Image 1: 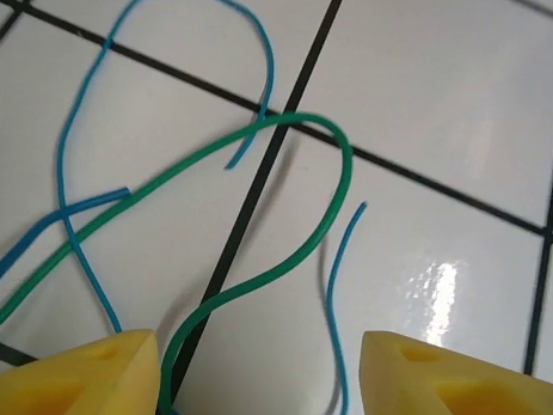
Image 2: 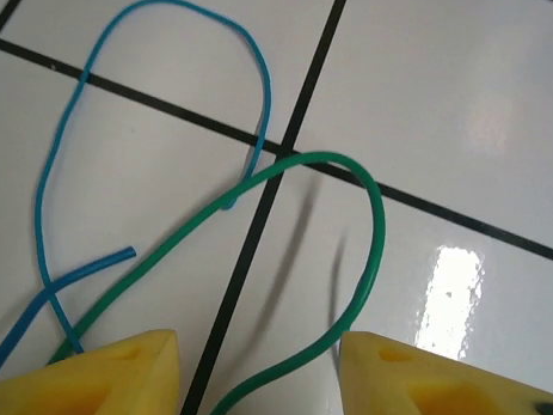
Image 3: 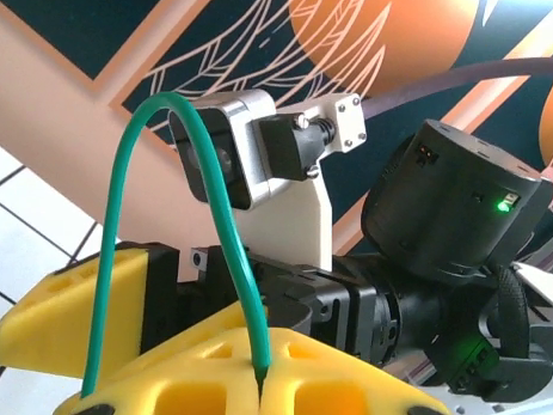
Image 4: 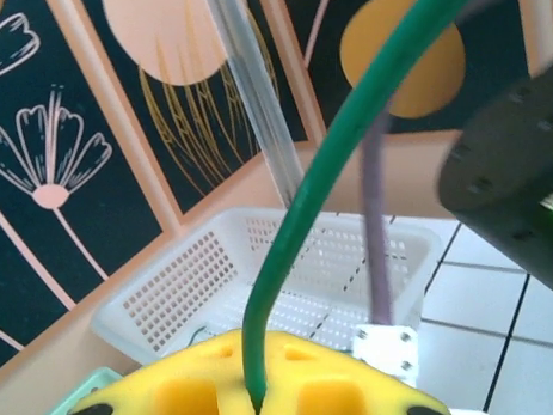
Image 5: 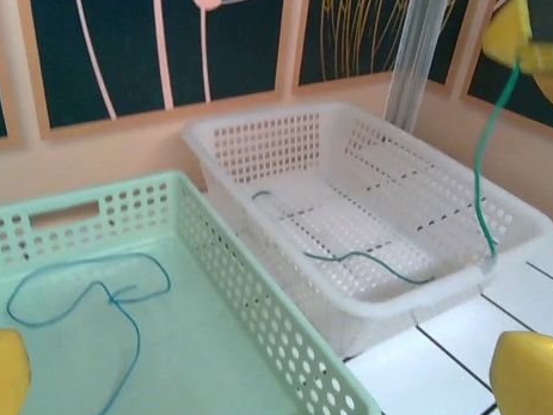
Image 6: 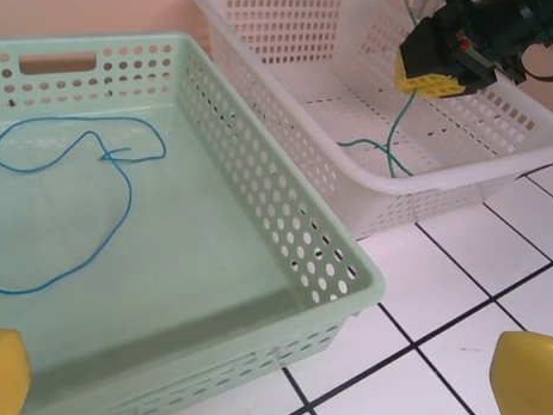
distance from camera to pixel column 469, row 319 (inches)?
15 inches

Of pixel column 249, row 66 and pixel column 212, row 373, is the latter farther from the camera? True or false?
False

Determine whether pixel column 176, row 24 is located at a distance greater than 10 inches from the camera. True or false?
True

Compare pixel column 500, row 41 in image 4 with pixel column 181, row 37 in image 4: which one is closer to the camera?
Pixel column 500, row 41 in image 4

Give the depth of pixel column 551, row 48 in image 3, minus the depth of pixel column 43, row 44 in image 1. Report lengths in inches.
17 inches

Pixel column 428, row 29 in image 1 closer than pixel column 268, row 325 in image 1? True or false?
False

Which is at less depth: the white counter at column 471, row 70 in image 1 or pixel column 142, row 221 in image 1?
Pixel column 142, row 221 in image 1

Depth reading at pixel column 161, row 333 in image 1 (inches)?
5 inches

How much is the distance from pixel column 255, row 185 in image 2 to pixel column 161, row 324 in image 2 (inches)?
2 inches

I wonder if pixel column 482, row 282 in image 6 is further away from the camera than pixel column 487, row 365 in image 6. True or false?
True

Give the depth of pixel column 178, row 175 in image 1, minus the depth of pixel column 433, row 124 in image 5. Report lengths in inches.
-26 inches

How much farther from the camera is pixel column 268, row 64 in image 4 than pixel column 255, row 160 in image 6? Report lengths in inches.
16 inches

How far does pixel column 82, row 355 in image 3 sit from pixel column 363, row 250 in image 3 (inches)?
20 inches

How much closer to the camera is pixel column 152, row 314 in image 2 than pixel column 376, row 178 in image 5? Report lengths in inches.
20 inches

